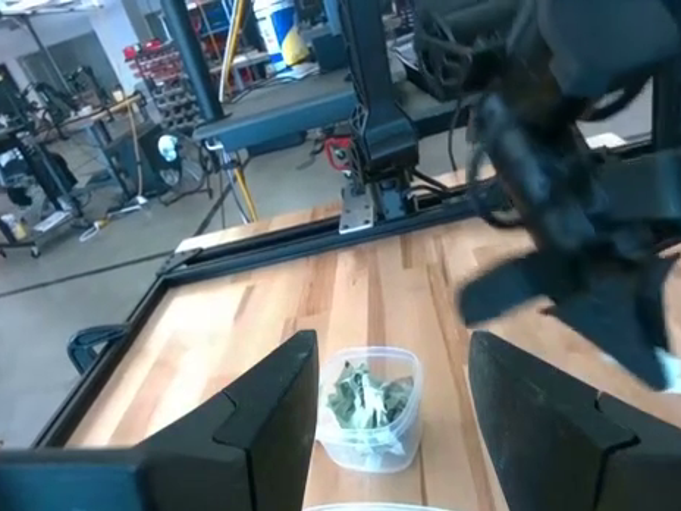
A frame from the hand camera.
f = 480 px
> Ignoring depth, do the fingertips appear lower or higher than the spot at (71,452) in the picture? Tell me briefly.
In the picture, the fingertips appear higher than the spot at (71,452).
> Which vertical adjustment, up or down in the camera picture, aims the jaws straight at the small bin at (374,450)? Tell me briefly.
Down.
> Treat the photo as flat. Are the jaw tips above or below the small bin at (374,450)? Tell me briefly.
The jaw tips appear above the small bin at (374,450) in the photo.
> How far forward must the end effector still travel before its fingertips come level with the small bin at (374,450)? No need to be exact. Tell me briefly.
About 17 cm, forward only.
